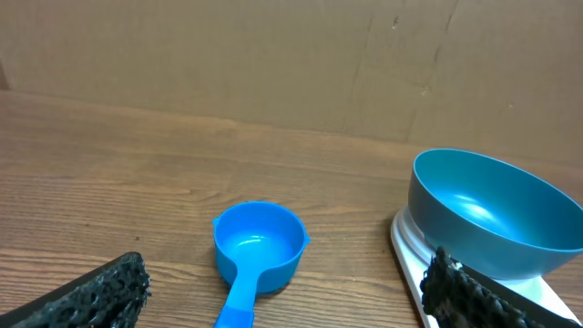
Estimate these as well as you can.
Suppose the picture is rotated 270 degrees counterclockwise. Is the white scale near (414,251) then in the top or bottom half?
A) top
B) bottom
B
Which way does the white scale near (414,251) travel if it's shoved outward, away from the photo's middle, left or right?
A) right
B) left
A
